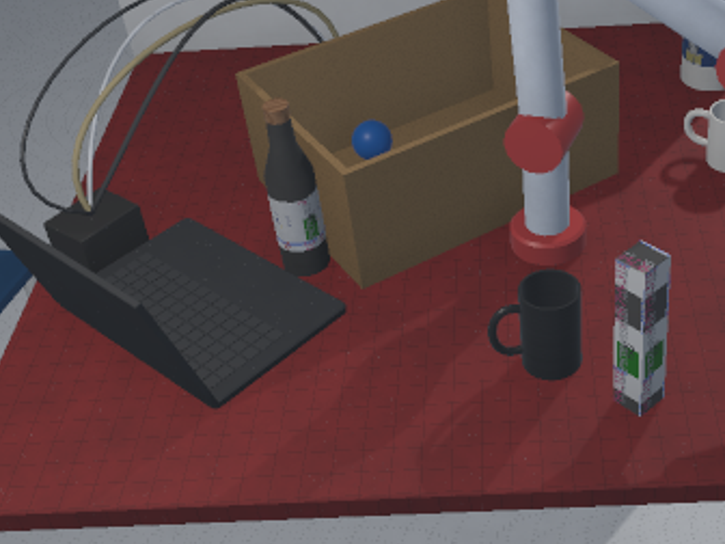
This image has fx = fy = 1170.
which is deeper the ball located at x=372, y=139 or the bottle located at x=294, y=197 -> The ball, it's more distant.
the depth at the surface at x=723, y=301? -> Roughly 1.35 m.
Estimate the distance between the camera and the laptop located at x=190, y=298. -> I'd say 1.46 m.
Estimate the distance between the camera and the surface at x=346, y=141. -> About 1.69 m from the camera.
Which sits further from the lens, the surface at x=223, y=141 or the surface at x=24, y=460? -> Looks like the surface at x=223, y=141.
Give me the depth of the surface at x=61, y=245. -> It's about 1.54 m away.
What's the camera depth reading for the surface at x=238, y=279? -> Its depth is about 1.48 m.
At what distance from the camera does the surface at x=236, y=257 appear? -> Estimated at 1.51 m.
